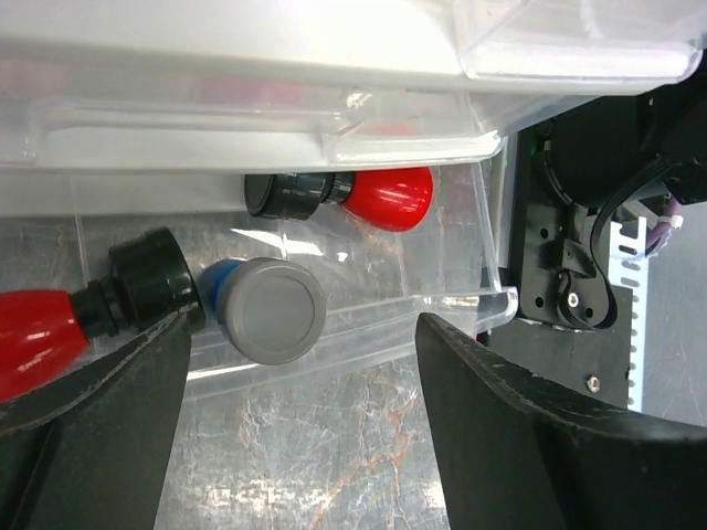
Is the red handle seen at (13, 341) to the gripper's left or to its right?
Left
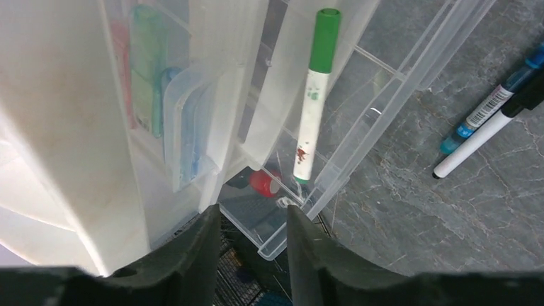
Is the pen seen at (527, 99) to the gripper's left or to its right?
Right
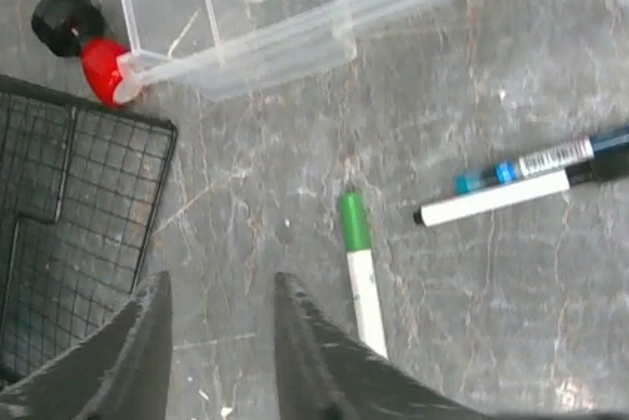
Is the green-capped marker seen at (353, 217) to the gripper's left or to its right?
Right
